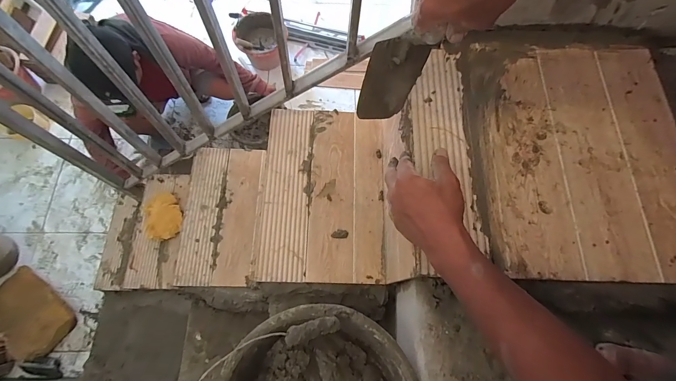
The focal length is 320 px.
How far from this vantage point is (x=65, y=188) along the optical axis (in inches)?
62.99

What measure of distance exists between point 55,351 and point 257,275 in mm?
1352

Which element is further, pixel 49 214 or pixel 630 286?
pixel 49 214

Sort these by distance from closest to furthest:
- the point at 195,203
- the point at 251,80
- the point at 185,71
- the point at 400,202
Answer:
1. the point at 400,202
2. the point at 195,203
3. the point at 185,71
4. the point at 251,80

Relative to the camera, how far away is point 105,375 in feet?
3.91

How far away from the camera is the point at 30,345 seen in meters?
1.32

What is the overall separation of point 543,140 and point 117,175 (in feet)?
4.50

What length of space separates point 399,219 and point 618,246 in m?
0.31

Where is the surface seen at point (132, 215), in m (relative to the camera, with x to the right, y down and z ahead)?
(-0.883, 0.108, 1.356)

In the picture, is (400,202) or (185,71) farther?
(185,71)

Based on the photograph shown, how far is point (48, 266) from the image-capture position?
1.47 meters

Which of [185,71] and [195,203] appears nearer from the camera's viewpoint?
[195,203]

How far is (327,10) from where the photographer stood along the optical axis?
201.5 cm

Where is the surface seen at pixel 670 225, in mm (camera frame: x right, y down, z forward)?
(468, 49, 445)

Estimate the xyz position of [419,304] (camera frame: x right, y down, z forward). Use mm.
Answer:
(117, 164, 456)

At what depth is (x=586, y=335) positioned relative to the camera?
419 millimetres

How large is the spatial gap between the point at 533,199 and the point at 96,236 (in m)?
1.81

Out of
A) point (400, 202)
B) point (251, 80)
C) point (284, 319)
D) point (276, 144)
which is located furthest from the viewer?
point (251, 80)

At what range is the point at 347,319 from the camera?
18.56 inches

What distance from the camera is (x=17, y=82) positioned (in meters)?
0.68

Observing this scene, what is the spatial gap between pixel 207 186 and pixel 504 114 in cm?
77.6

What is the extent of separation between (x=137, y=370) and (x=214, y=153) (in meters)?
0.72

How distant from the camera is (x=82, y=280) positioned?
1.46 m
